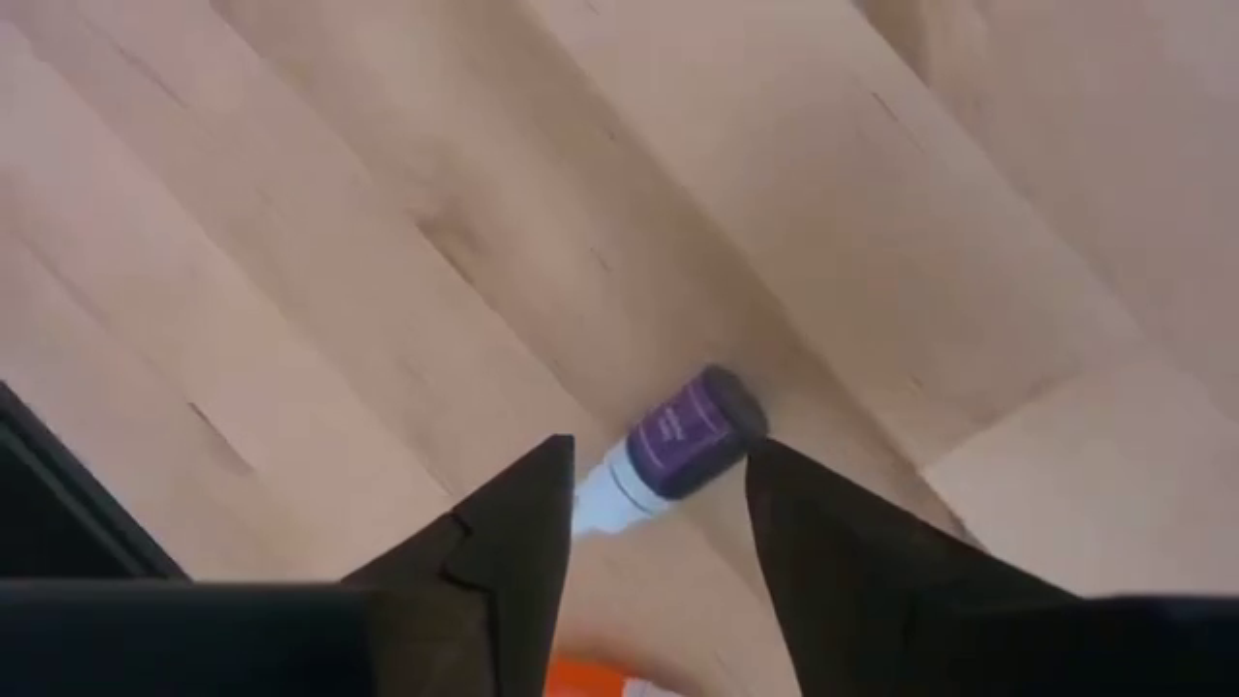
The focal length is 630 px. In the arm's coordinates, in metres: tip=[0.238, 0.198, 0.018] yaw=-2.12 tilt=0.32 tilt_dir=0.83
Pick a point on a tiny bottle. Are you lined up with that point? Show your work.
Tiny bottle: pixel (690, 438)
Spot straight below the gripper: (689, 430)
Error right in the picture ≈ 0.000 m
Error up in the picture ≈ -0.001 m
Picture right, in the arm's axes = (cos(yaw), sin(yaw)) = (cos(-2.12), sin(-2.12)) = (-0.522, -0.853)
Picture up, in the arm's axes = (-sin(yaw), cos(yaw)) = (0.853, -0.522)
Move = error right · picture right + error up · picture up = 0.000 · (-0.522, -0.853) + (-0.001) · (0.853, -0.522) = (-0.001, 0.001) m
Target = tip + move = (0.238, 0.198) + (-0.001, 0.001) = (0.237, 0.199) m
Length of the move = √((-0.001)² + 0.001²) = 0.001 m
Lined up (within 0.02 m)? 0.001 < 0.02, so yes
